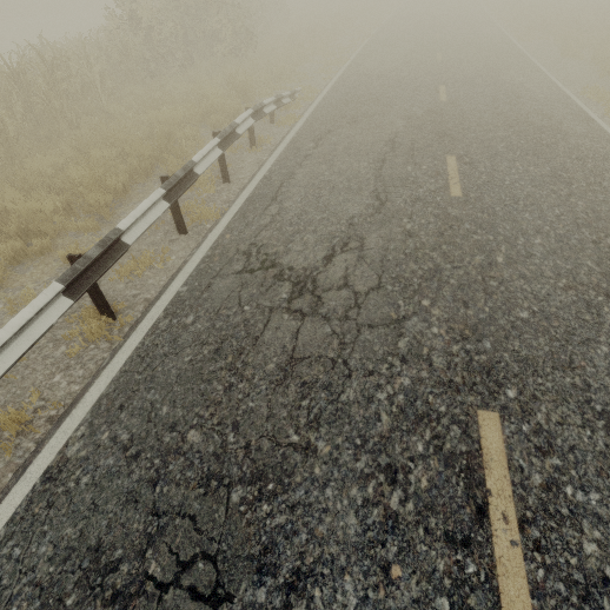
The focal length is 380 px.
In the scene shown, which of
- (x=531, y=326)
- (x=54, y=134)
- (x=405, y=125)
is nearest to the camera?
(x=531, y=326)

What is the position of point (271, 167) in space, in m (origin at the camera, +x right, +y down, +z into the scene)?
(-0.66, -2.76, 7.72)

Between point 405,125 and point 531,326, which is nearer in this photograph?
point 531,326

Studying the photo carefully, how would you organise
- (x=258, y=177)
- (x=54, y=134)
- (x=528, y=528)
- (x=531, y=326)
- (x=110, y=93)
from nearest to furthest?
(x=528, y=528), (x=531, y=326), (x=258, y=177), (x=54, y=134), (x=110, y=93)

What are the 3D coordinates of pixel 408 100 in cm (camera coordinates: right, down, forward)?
(291, -570, 1051)

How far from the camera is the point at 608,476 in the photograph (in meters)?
2.64

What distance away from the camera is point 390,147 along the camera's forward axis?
25.9ft

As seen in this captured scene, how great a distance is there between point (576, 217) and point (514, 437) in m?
4.16

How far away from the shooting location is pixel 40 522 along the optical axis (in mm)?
2861

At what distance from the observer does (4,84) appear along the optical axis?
9.91 metres

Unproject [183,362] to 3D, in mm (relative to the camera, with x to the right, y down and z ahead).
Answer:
(-1231, 587, 3906)

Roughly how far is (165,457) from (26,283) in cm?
397

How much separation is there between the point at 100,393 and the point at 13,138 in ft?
27.1

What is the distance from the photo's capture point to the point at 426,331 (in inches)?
152

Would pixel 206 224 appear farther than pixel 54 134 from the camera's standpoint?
No

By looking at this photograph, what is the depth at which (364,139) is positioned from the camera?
27.6ft

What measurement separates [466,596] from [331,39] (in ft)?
81.8

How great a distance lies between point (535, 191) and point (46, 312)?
6.93 meters

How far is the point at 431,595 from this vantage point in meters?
2.22

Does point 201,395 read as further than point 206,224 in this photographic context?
No

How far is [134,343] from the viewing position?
423cm

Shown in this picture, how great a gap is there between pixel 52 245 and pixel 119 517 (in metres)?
5.04
